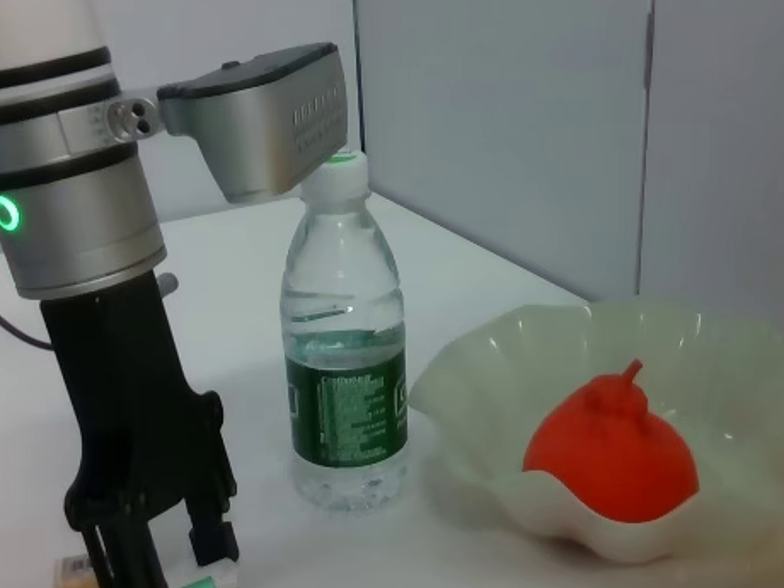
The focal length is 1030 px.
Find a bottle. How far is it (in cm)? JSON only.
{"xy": [343, 305], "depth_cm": 48.2}
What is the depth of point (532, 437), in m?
0.514
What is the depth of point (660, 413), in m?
0.586
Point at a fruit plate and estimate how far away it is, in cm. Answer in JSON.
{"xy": [774, 425], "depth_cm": 54.1}
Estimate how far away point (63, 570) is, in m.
0.465
